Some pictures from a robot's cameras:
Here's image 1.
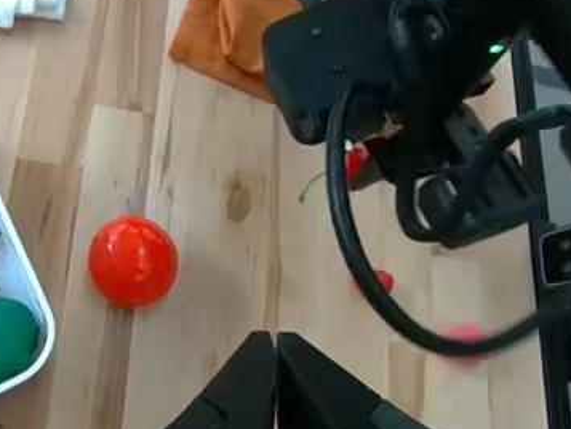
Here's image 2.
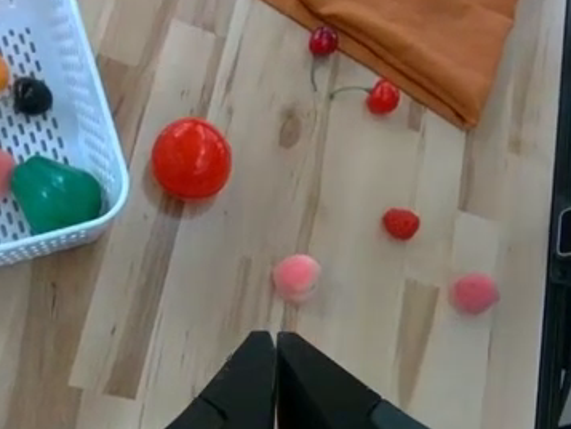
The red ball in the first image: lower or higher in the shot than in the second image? Lower
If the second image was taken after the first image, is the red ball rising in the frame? Yes
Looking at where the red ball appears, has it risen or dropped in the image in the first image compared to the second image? Dropped
